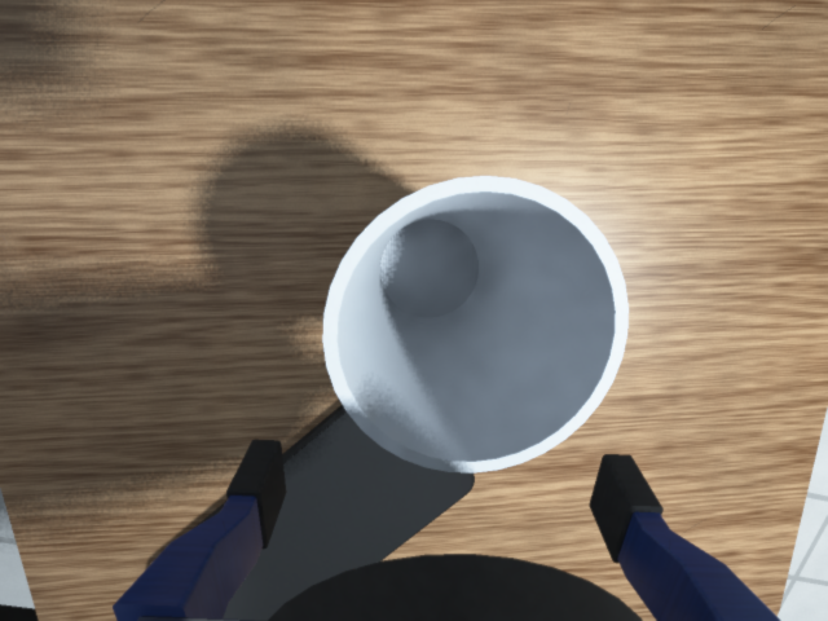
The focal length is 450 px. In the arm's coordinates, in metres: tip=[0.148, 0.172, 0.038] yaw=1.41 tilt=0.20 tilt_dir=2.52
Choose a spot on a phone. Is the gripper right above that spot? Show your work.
Phone: at (340, 512)
Where the gripper would land: (415, 370)
Offset right in the picture ~ -0.033 m
Offset up in the picture ~ -0.068 m
Picture right, in the arm's axes = (cos(yaw), sin(yaw)) = (cos(1.41), sin(1.41)) = (0.160, 0.987)
Picture up, in the arm's axes = (-sin(yaw), cos(yaw)) = (-0.987, 0.160)
Move = offset right * picture right + offset up * picture up = -0.033 * (0.160, 0.987) + (-0.068) * (-0.987, 0.160) = (0.062, -0.043) m
Goal = tip + move = (0.148, 0.172) + (0.062, -0.043) = (0.210, 0.129) m
Length of the move = sqrt(0.062**2 + (-0.043)**2) = 0.075 m
Lined up (within 0.02 m)? 0.075 >= 0.02, so no
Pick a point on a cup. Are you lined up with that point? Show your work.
Cup: at (475, 324)
Where the gripper would land: (415, 370)
Offset right in the picture ~ 0.020 m
Offset up in the picture ~ 0.030 m
Picture right, in the arm's axes = (cos(yaw), sin(yaw)) = (cos(1.41), sin(1.41)) = (0.160, 0.987)
Picture up, in the arm's axes = (-sin(yaw), cos(yaw)) = (-0.987, 0.160)
Move = offset right * picture right + offset up * picture up = 0.020 * (0.160, 0.987) + 0.030 * (-0.987, 0.160) = (-0.026, 0.025) m
Goal = tip + move = (0.148, 0.172) + (-0.026, 0.025) = (0.122, 0.197) m
Length of the move = sqrt((-0.026)**2 + 0.025**2) = 0.036 m
Lined up (within 0.02 m)? 0.036 >= 0.02, so no
